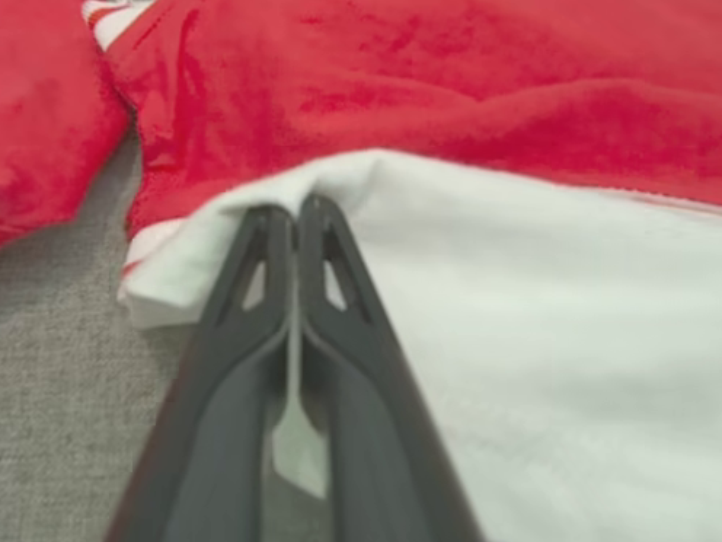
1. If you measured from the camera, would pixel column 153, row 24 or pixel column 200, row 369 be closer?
pixel column 200, row 369
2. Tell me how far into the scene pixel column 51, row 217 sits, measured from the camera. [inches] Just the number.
5.5
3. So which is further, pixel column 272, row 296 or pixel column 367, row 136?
pixel column 367, row 136
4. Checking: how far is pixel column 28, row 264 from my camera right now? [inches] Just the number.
6.2
